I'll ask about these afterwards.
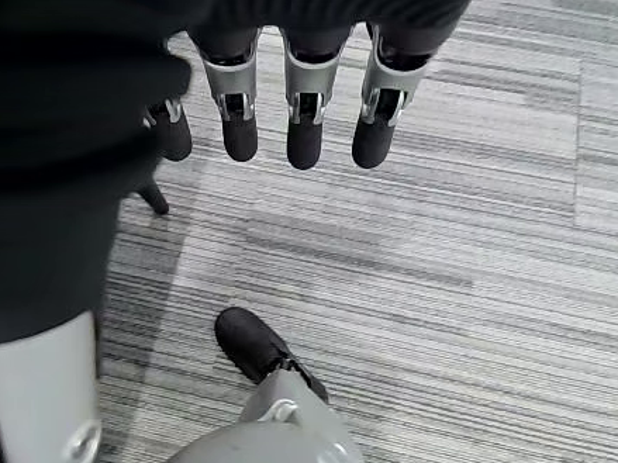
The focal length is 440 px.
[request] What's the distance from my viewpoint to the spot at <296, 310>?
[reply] 602 mm
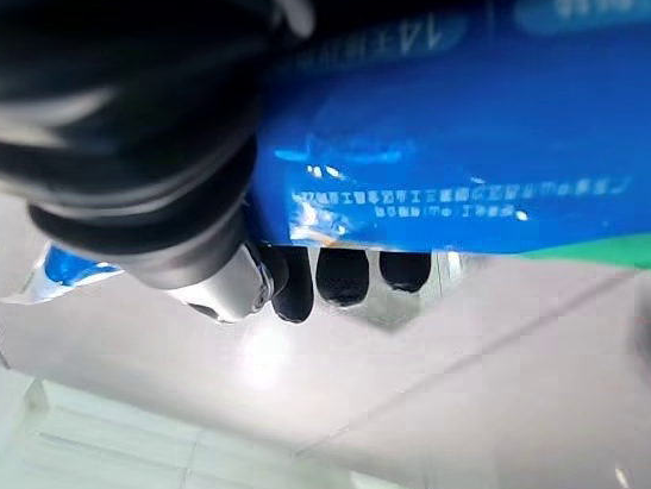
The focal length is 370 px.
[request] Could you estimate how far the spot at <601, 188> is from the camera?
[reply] 76 mm
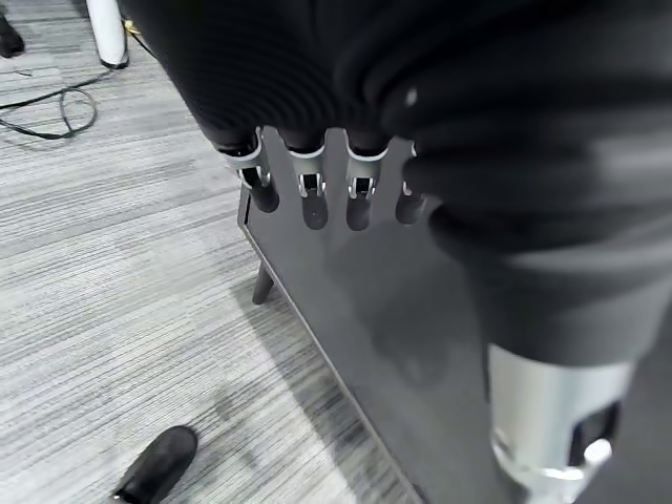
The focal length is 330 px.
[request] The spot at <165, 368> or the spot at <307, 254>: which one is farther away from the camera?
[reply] the spot at <165, 368>
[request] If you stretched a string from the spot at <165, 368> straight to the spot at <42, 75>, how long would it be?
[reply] 698 mm
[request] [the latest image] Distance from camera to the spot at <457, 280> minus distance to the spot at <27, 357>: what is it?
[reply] -264 mm
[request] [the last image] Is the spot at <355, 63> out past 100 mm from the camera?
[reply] no
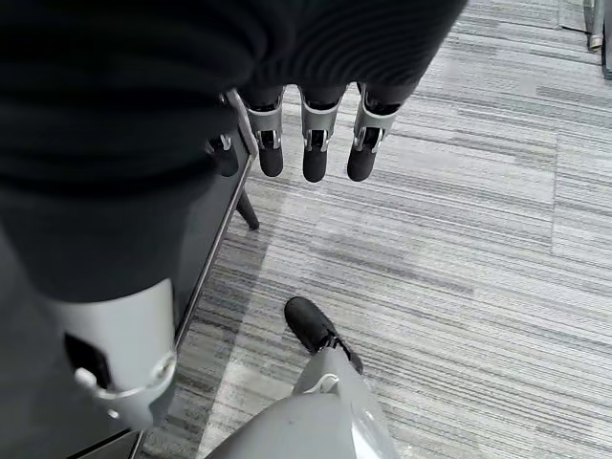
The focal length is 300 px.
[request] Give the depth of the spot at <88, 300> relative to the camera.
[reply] 65 mm
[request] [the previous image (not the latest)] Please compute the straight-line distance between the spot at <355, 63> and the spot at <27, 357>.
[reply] 666 mm
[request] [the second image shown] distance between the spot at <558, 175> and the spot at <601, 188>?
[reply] 8 mm
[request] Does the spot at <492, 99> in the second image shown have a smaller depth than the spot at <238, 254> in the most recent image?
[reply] yes
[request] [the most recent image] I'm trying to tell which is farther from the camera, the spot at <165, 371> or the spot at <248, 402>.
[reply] the spot at <248, 402>
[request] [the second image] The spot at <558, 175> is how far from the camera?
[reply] 77 mm
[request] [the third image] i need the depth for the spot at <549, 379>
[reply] 76 mm
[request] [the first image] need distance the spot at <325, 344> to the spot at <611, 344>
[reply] 373 mm
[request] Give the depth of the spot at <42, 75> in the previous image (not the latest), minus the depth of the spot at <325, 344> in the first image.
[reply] 100 mm
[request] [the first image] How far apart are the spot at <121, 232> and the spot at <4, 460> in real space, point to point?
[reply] 593 mm
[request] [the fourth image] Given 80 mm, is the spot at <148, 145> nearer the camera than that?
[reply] yes
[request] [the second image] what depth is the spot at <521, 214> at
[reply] 83 mm
